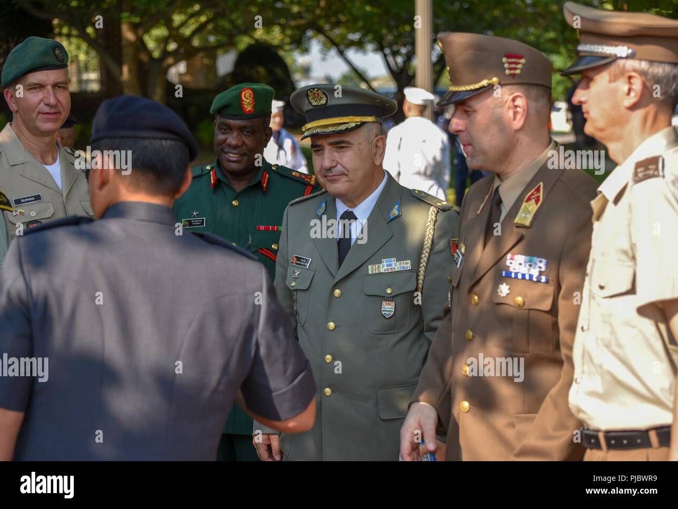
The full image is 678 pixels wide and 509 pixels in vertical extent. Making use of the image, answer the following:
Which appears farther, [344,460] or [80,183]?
[80,183]

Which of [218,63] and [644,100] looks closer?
[644,100]

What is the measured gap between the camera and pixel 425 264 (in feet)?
12.6

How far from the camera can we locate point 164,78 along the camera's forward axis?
76.6ft

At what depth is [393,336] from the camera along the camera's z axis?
3774 millimetres

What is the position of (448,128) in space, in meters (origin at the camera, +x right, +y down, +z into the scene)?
(0.39, -0.45, 3.09)

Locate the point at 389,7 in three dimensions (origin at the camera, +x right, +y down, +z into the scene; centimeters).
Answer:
(130, -628, 2228)

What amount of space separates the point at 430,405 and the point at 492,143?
102 centimetres

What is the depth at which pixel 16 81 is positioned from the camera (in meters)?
4.54

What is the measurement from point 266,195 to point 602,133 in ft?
8.36

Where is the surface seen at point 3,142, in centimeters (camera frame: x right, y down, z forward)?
(-174, -58, 454)

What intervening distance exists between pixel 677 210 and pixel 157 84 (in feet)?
70.3

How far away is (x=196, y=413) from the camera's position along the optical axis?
2.37 metres

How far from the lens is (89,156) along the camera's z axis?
253cm

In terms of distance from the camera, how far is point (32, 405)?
2338 mm

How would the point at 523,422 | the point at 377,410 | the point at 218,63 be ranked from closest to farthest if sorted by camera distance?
the point at 523,422 < the point at 377,410 < the point at 218,63

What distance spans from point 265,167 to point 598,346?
2.83 metres

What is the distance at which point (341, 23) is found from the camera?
2425cm

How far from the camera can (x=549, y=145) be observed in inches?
123

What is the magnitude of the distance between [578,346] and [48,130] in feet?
10.0

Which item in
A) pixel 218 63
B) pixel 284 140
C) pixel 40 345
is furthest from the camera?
pixel 218 63

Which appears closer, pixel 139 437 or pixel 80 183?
pixel 139 437

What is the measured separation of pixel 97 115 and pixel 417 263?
1763mm
